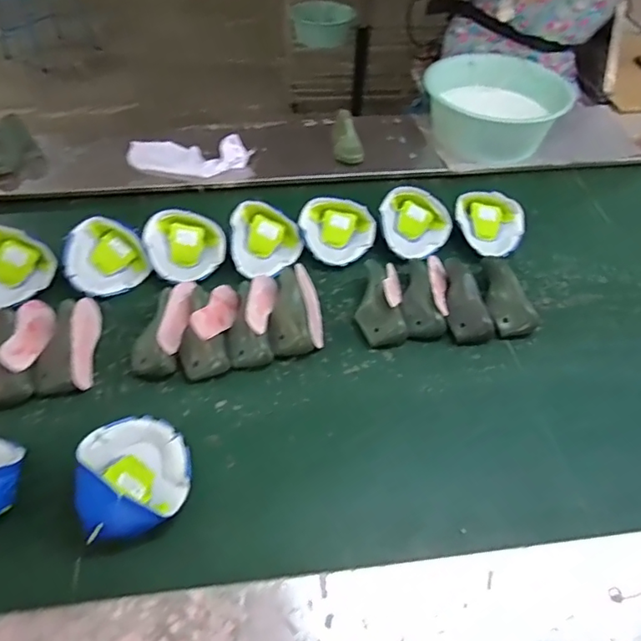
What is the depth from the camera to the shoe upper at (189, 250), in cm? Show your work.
Edge pixels: (142, 242), (226, 242)
Physical size across the view ≈ 14.8 cm
Size in the image = 226 - 142 = 84 px
Focal length ≈ 540 px
Depth = focal length · physical size / size in the image = 540 · 14.8 / 84 = 95.1 cm
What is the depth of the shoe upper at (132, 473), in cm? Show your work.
Edge pixels: (130, 416), (130, 537)
Physical size across the view ≈ 14.7 cm
Size in the image = 537 - 416 = 121 px
Depth = focal length · physical size / size in the image = 540 · 14.7 / 121 = 65.6 cm
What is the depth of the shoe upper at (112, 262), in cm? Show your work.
Edge pixels: (62, 260), (148, 260)
Physical size across the view ≈ 14.4 cm
Size in the image = 148 - 62 = 86 px
Depth = focal length · physical size / size in the image = 540 · 14.4 / 86 = 90.4 cm
